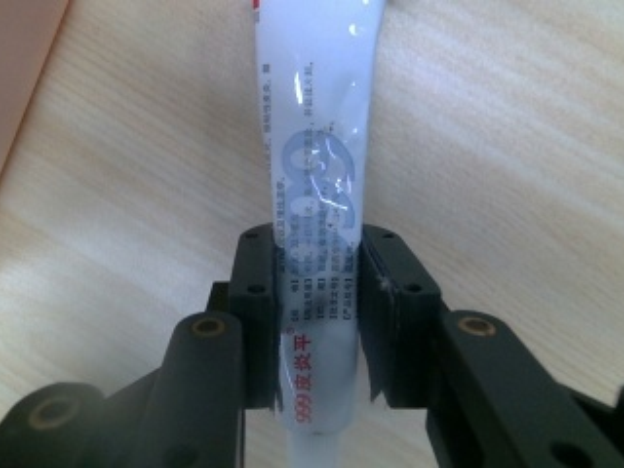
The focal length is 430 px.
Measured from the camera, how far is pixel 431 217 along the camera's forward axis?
121mm

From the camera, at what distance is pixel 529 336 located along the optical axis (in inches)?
5.14

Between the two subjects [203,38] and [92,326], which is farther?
[92,326]

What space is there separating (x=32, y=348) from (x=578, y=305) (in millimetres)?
170

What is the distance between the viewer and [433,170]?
0.118 meters

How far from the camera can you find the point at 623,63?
0.359 ft

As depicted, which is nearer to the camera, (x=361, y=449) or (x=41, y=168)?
(x=41, y=168)

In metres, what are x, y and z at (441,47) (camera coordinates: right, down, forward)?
(0.032, -0.047, 0.109)

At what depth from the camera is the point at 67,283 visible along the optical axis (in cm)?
12.7

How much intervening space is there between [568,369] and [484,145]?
0.242 feet

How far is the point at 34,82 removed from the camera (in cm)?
10.6

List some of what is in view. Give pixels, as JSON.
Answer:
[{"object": "white tube", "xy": [314, 166]}]

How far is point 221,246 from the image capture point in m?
0.123

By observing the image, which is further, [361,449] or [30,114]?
[361,449]

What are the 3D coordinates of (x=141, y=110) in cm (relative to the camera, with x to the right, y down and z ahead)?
(-4.7, -3.4, 11.3)

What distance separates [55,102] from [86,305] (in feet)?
0.202

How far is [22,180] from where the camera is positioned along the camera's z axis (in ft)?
0.385

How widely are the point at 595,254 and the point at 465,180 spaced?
0.140ft
